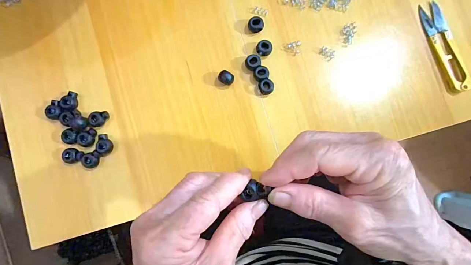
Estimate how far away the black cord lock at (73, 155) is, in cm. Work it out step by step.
Edge pixels: (61, 154), (84, 154)
Real size ≈ 2.6 cm
Size in pixels = 84 - 61 = 23 px
Focal length ≈ 270 px
Distance from the camera = focal length · real size / size in pixels = 270 · 2.6 / 23 = 30.5 cm
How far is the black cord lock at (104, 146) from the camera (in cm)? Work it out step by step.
Edge pixels: (103, 133), (103, 156)
Real size ≈ 2.6 cm
Size in pixels = 156 - 133 = 23 px
Distance from the camera = focal length · real size / size in pixels = 270 · 2.6 / 23 = 30.5 cm
